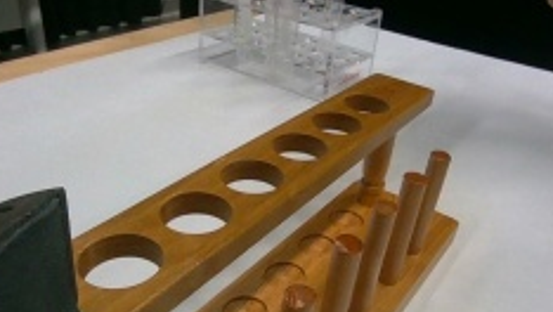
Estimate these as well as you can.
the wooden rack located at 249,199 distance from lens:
170 millimetres
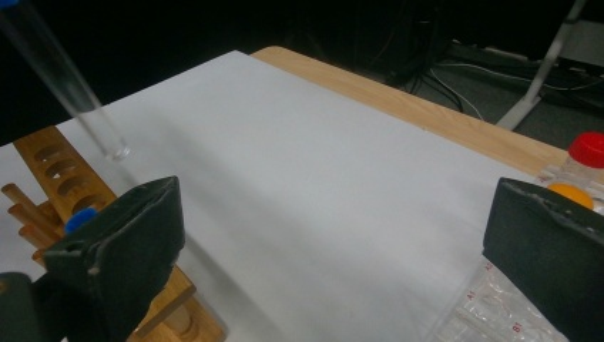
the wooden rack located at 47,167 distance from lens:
248 millimetres
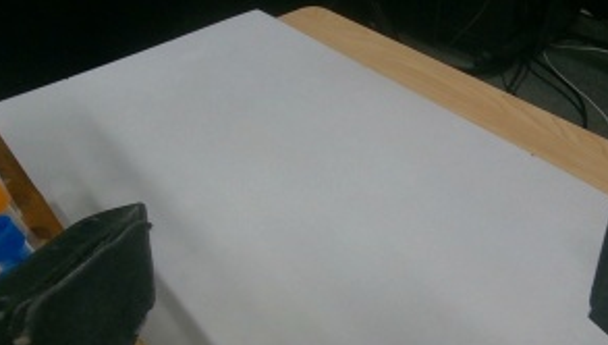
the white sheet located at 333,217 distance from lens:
333 millimetres
